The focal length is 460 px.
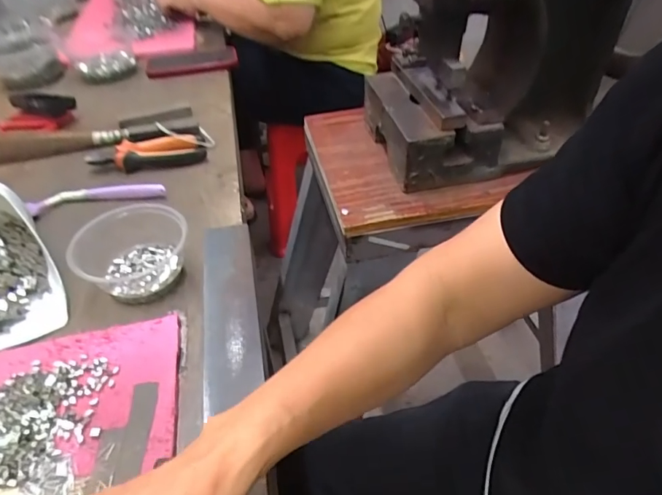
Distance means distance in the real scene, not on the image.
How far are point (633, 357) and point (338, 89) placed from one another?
1085mm

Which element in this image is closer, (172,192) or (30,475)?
(30,475)

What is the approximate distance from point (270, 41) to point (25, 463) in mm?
904

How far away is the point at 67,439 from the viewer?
333 millimetres

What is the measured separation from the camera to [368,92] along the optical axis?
0.666m

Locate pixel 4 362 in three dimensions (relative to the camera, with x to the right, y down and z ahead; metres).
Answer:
(-0.276, 0.097, 0.386)

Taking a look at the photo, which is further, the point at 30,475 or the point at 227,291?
the point at 227,291

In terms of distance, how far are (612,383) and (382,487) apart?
36.6 centimetres

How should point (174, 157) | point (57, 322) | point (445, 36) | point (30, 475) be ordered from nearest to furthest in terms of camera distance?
point (30, 475) → point (57, 322) → point (445, 36) → point (174, 157)

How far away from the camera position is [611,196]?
253 mm

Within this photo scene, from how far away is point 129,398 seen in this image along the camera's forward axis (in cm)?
35.6

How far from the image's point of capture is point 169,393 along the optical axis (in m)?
0.359

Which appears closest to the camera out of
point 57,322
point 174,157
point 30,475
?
point 30,475

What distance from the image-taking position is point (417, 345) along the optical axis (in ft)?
1.107

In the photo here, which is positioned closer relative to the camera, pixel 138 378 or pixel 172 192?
pixel 138 378

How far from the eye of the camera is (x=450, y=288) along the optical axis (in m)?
0.338

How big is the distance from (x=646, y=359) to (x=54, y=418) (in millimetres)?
387

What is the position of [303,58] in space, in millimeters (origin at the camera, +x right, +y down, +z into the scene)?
(-68, -470, 1138)

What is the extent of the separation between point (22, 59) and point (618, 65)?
93.8 cm

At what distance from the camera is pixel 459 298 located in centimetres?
33.9

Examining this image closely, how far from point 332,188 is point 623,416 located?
1.464 ft

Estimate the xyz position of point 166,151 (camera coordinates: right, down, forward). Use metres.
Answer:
(-0.221, -0.130, 0.616)

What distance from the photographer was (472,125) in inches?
22.48
